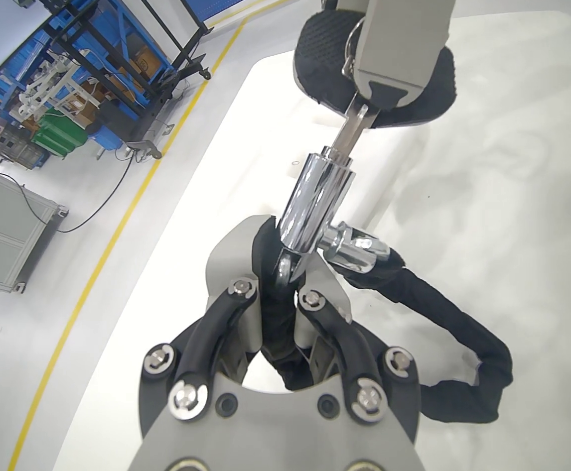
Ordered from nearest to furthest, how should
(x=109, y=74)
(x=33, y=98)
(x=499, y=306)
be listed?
(x=499, y=306) < (x=33, y=98) < (x=109, y=74)

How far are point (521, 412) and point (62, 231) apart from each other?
320.8cm

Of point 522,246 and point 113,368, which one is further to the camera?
point 113,368

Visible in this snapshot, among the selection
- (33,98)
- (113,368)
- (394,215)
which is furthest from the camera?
(33,98)

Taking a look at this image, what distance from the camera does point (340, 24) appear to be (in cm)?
8.4

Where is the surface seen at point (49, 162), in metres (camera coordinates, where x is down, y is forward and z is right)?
(-1.320, 3.942, -4.245)

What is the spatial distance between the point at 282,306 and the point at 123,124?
246.2 cm

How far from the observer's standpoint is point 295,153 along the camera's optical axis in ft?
1.119

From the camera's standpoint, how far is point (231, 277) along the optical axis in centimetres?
8.7

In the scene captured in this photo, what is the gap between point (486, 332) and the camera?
17.5 cm

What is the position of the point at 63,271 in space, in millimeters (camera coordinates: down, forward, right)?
(303, 1893, -1897)

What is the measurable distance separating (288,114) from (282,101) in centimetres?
11.1

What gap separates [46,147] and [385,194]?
5.390 metres

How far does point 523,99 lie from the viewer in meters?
0.279

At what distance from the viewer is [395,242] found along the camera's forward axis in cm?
26.6

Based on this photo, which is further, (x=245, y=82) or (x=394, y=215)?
(x=245, y=82)

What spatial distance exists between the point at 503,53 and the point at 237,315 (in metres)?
0.502

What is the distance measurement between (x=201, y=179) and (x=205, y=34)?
375.7 centimetres

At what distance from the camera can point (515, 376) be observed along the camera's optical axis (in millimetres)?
181

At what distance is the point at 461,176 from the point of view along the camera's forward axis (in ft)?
0.886

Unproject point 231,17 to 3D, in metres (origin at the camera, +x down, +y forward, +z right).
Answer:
(-2.756, 2.869, -0.672)

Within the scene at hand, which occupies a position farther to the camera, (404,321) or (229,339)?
(404,321)

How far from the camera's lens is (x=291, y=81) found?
485mm
